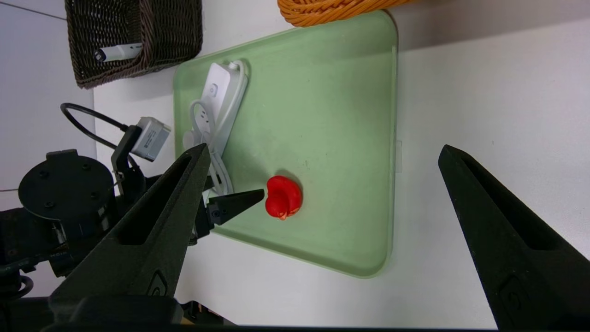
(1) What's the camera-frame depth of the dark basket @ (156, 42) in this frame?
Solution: 38.6 centimetres
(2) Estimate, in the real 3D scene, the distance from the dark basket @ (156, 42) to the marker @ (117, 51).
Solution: 4.9 centimetres
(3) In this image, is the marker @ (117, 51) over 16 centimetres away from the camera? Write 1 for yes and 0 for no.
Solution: 1
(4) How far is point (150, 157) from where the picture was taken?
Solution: 31.3 centimetres
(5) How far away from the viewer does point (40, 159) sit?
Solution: 69.8 centimetres
